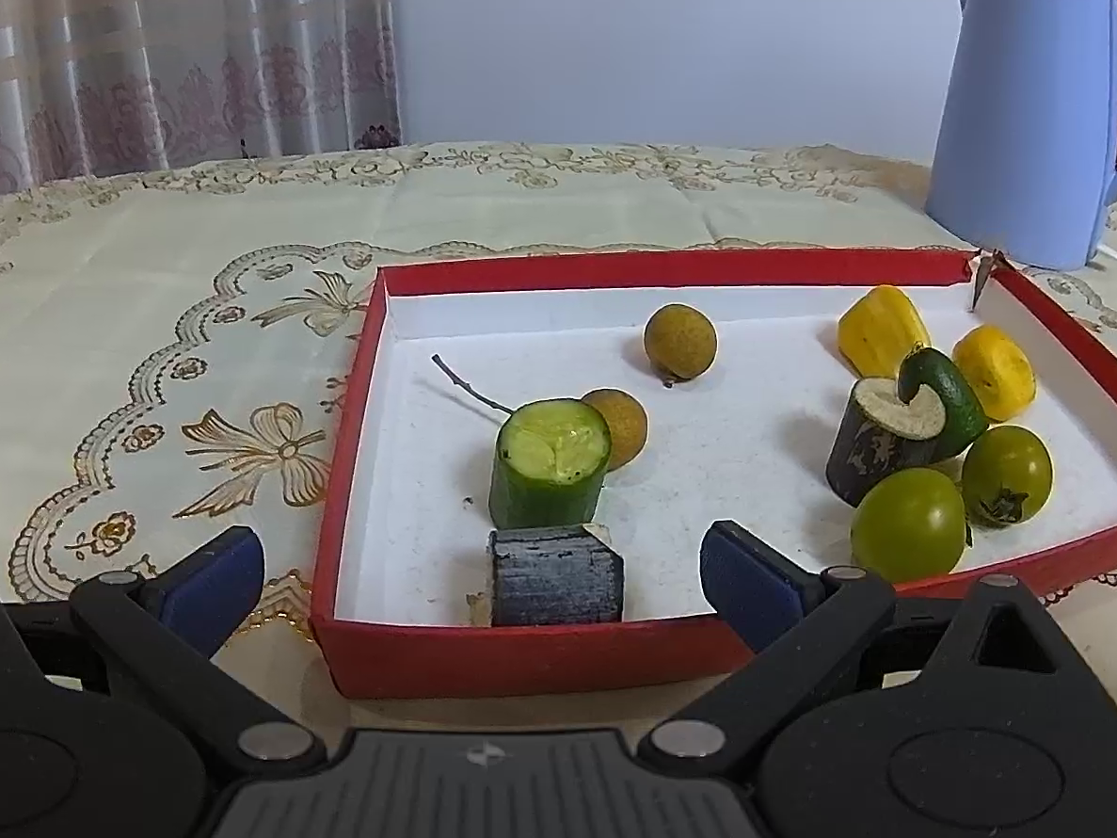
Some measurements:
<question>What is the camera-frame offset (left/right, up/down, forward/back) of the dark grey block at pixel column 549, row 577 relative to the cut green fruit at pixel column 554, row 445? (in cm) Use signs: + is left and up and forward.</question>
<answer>(0, -2, -4)</answer>
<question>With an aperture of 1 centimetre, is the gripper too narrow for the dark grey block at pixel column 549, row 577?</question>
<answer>Yes</answer>
